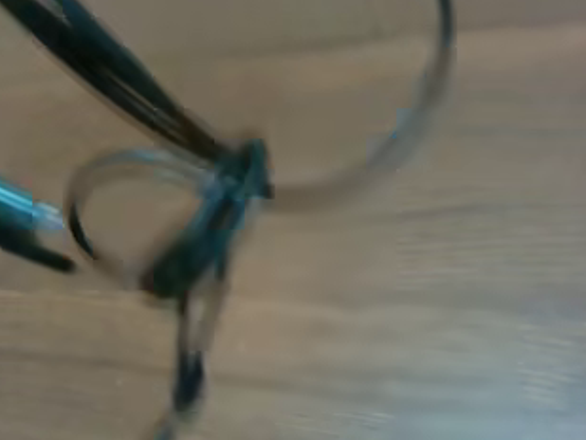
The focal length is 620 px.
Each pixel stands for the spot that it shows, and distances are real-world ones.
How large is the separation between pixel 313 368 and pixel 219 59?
0.48 m

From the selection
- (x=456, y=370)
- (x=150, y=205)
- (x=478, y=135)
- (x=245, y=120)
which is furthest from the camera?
(x=245, y=120)

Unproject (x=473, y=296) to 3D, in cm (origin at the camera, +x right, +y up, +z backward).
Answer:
(14.7, -6.4, -50.8)

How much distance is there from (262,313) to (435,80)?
1.077 ft

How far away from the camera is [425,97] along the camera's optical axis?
0.68m

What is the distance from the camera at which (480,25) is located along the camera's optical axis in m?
0.72

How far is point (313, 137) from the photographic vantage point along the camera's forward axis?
0.68 meters

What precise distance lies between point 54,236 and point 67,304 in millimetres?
107

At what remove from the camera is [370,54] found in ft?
2.46

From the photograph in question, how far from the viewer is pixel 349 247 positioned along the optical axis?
0.57m

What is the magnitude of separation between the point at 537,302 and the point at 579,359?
0.06m

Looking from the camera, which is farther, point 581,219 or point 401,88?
point 401,88

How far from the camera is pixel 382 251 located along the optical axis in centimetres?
56.1

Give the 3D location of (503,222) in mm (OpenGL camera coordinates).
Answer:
(183, -3, -546)

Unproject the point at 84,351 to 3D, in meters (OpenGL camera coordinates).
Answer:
(-0.200, -0.126, -0.574)

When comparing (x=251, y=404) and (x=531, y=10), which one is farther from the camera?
(x=531, y=10)

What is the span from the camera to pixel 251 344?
0.53 meters

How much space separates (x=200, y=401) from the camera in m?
0.51

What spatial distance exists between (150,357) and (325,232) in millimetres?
200

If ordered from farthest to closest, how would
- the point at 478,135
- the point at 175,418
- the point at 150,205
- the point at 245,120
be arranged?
the point at 245,120 > the point at 150,205 > the point at 478,135 > the point at 175,418

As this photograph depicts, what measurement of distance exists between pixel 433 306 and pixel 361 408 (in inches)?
4.18

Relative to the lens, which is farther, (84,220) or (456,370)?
(84,220)

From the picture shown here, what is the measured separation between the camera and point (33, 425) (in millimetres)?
534
